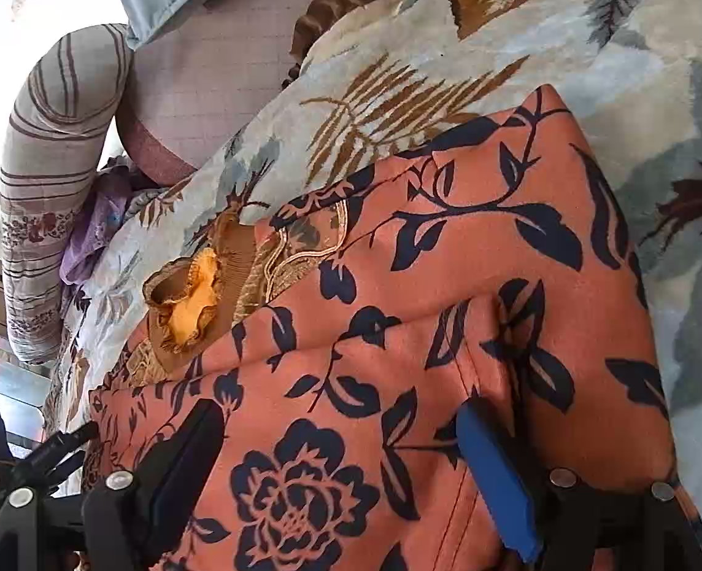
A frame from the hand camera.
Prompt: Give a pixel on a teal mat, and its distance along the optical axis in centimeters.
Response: no teal mat in view

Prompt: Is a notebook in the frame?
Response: nope

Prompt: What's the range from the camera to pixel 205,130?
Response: about 43 cm

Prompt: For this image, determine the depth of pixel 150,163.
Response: about 48 cm

